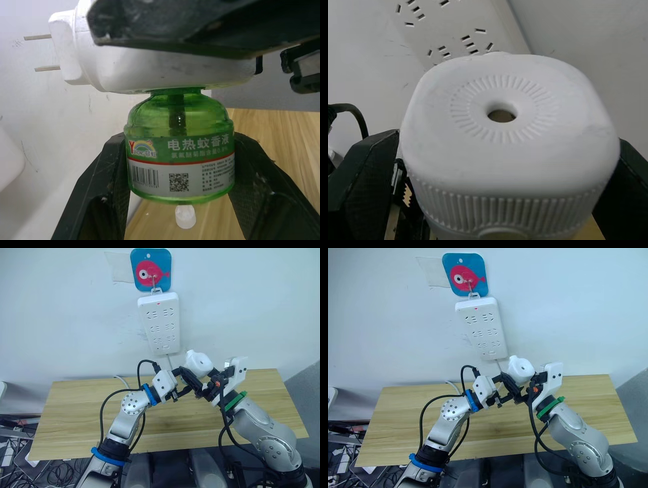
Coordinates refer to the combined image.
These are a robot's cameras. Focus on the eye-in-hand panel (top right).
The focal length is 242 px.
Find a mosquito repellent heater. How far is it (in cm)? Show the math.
Location: (509, 148)
Opposite edges: (400, 148), (618, 161)
Span in the image = √((618 - 400)² + (161 - 148)²) = 218 px
True span ≈ 5.9 cm
Depth = focal length · true span / span in the image = 242 · 5.9 / 218 = 6.5 cm
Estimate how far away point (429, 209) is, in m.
0.068
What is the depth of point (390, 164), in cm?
8.7
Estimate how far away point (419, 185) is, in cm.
6.3
